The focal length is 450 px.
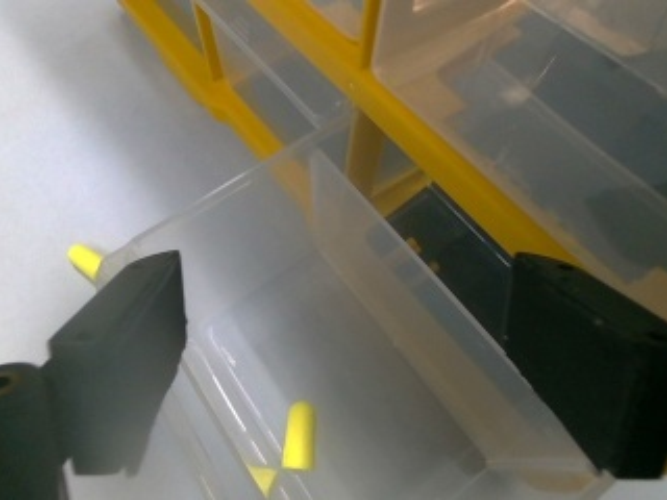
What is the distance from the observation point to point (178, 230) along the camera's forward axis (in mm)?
133

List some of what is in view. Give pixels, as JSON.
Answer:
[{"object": "pulled-out drawer", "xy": [363, 271]}]

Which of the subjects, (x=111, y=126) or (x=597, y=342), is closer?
(x=597, y=342)

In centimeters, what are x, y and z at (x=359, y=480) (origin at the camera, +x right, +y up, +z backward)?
(1.1, -9.7, -19.2)

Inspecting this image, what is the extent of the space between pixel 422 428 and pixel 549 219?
0.125 metres

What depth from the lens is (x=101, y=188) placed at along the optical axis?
252 millimetres

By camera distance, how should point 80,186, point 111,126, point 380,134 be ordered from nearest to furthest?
1. point 380,134
2. point 80,186
3. point 111,126

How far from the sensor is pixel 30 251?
0.233 m

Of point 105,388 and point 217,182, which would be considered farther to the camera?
point 217,182

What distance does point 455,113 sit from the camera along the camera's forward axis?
0.404ft

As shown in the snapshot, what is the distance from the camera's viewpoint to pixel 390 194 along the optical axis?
0.225 m

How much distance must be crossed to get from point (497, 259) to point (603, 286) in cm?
15.7

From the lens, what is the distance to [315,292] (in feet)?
0.749

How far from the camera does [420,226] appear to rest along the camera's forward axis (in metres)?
0.238

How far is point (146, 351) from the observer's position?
7.4 cm

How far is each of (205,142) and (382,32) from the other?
0.569 ft

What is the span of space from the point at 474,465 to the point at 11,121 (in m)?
0.324

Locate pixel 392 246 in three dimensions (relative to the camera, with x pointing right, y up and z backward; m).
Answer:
(0.018, 0.001, -0.138)
